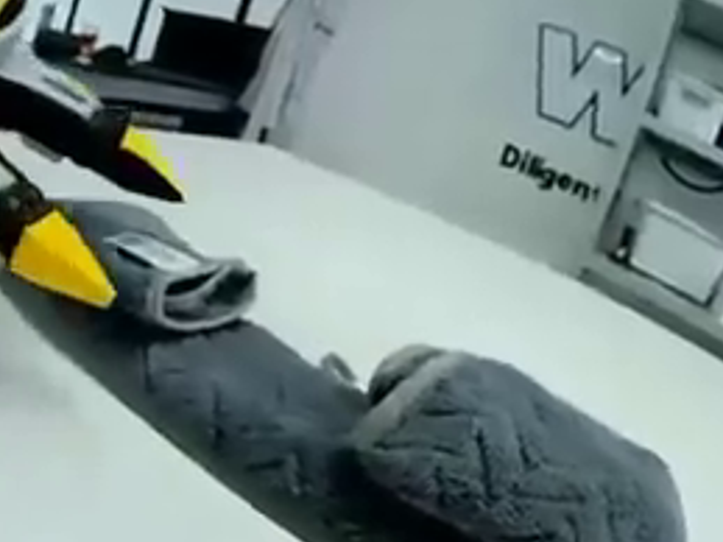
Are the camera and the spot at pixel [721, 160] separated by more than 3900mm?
no
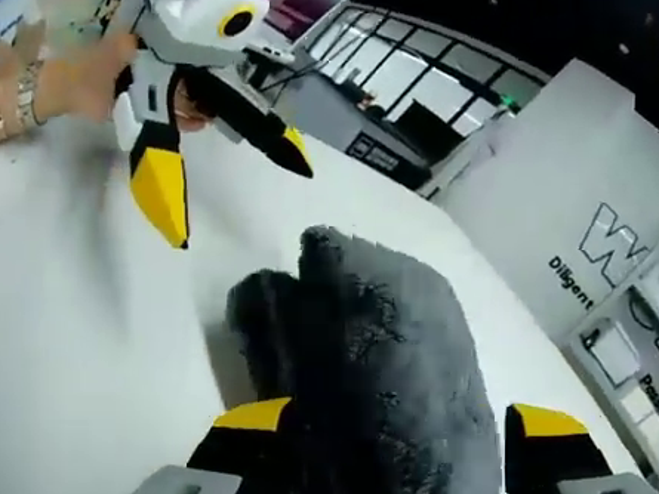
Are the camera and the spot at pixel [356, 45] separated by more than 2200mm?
yes
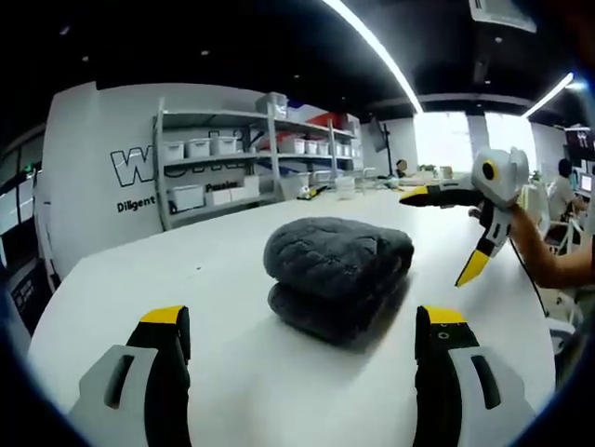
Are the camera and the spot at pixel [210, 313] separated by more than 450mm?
no
